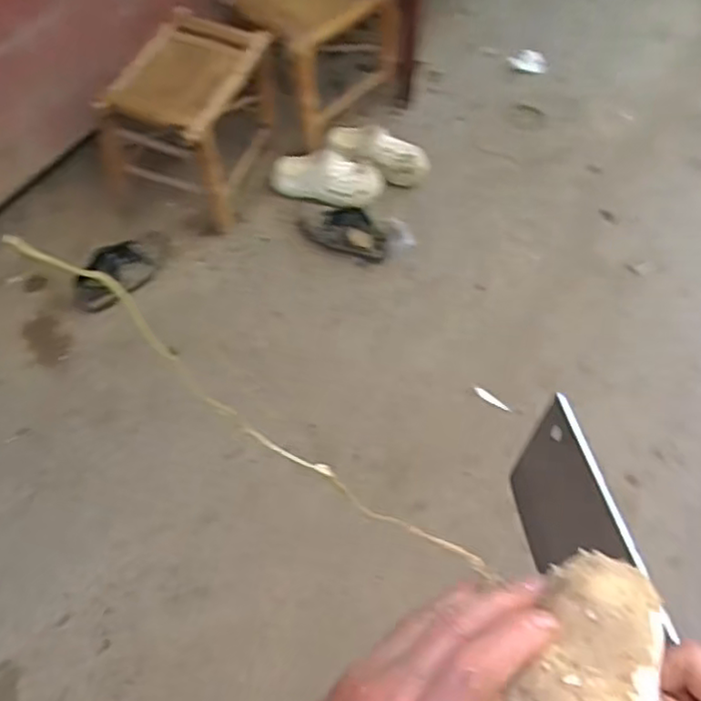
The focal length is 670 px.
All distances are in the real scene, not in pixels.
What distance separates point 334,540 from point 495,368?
0.486m

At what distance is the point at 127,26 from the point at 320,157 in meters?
0.550

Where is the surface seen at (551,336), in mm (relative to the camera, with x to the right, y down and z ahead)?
(443, -31, 1475)

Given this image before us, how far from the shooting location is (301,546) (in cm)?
122.6

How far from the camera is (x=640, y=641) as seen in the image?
0.849 ft

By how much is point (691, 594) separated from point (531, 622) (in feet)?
3.635

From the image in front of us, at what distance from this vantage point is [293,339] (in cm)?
146.9

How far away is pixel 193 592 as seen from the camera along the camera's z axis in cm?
121.0

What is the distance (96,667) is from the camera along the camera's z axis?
1134 millimetres

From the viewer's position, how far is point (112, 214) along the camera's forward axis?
1573mm

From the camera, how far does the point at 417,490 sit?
4.263 feet

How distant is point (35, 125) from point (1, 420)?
0.693 meters

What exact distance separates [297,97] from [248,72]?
0.486 feet

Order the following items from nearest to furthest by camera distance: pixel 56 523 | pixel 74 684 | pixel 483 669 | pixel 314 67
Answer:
1. pixel 483 669
2. pixel 74 684
3. pixel 56 523
4. pixel 314 67

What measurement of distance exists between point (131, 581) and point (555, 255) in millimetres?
1146

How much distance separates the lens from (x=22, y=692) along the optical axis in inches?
43.73

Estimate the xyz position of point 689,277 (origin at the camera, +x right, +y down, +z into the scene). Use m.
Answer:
(0.745, -0.161, 1.469)

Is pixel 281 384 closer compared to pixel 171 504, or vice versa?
pixel 171 504

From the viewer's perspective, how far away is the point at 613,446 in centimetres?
129.5

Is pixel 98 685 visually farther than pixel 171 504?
No

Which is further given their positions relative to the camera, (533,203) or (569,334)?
(533,203)

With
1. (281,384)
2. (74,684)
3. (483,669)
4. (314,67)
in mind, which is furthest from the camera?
(314,67)

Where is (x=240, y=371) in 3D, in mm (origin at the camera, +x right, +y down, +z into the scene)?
(-234, 46, 1425)
